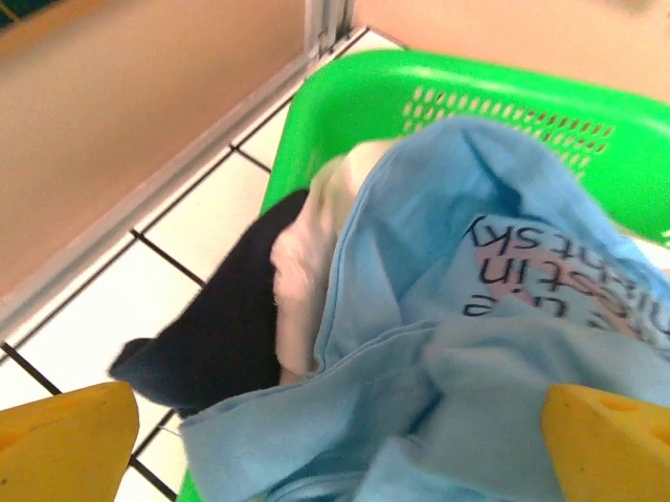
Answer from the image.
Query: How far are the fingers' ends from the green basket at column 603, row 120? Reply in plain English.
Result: The green basket at column 603, row 120 lies roughly 25.3cm from the fingertips.
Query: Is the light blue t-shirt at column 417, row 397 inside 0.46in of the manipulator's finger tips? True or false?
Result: false
